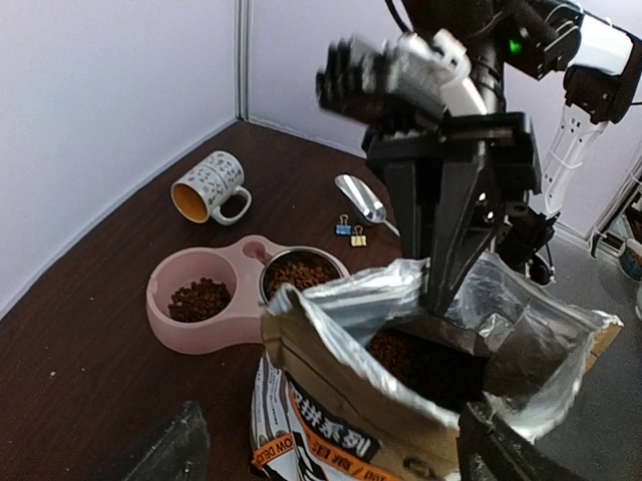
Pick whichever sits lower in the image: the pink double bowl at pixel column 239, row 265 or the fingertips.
the fingertips

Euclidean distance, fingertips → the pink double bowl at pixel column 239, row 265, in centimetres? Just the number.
39.7

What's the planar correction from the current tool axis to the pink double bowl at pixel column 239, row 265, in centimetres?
left: 13.3, then down: 12.3

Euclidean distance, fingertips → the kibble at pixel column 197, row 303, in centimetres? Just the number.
40.4

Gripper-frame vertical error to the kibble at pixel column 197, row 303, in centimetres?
down: 16.5

